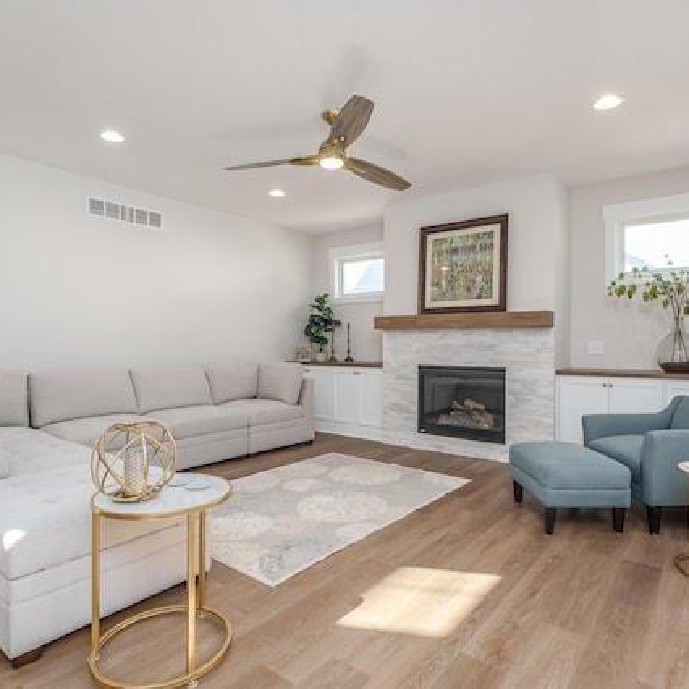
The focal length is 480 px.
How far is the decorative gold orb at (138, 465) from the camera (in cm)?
169.4
